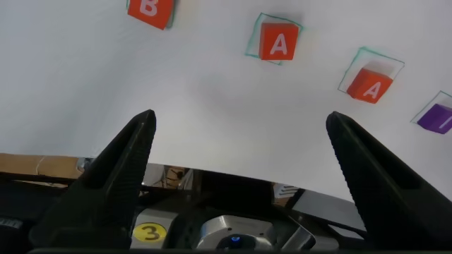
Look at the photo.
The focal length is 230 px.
> How much is the width of the block at pixel (278, 32), in millimeters?
31 mm
> Depth of the block at pixel (278, 32) from the viewer, in millimeters?
194 mm
